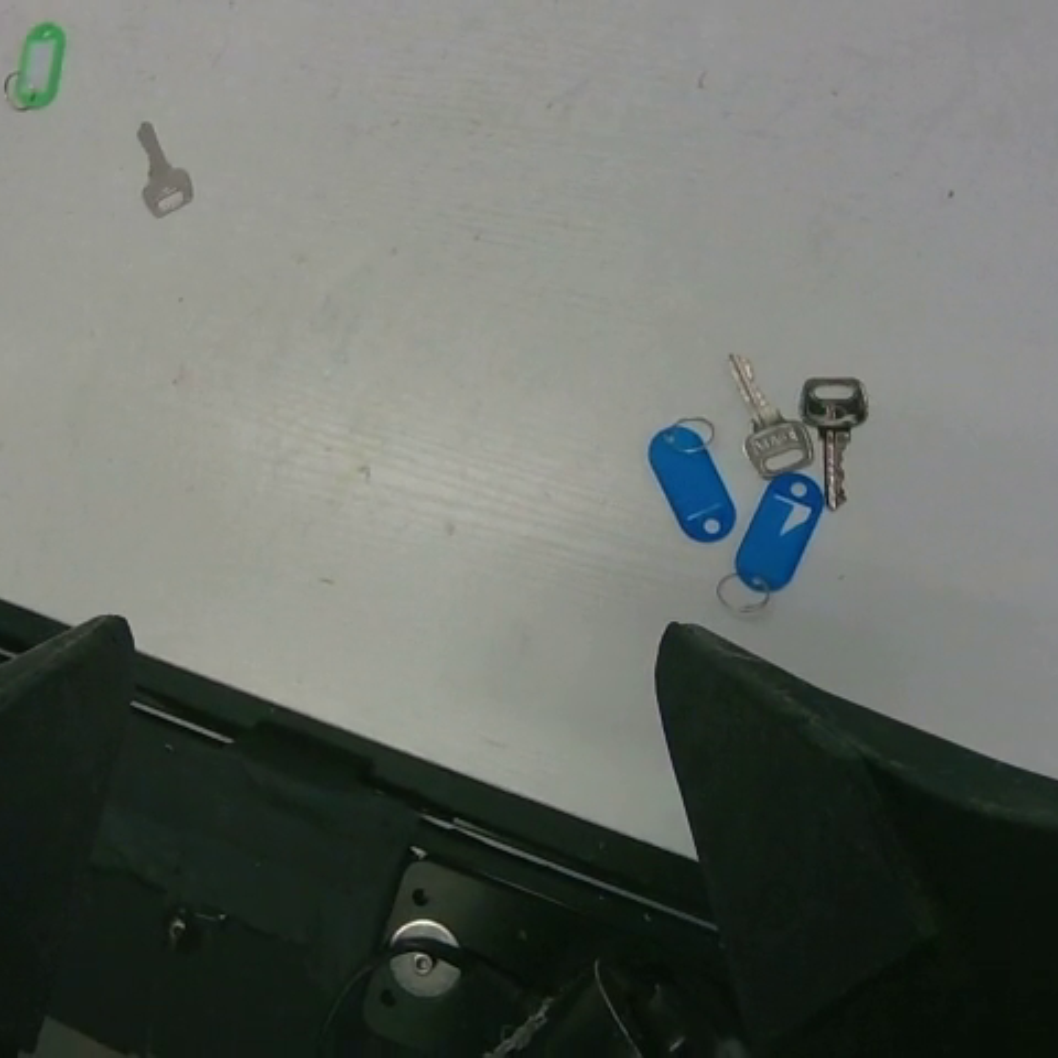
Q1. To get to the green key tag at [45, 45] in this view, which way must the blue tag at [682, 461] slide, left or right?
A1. left

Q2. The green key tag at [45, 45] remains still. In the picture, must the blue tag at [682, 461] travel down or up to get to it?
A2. up

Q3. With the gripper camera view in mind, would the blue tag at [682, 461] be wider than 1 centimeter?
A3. yep

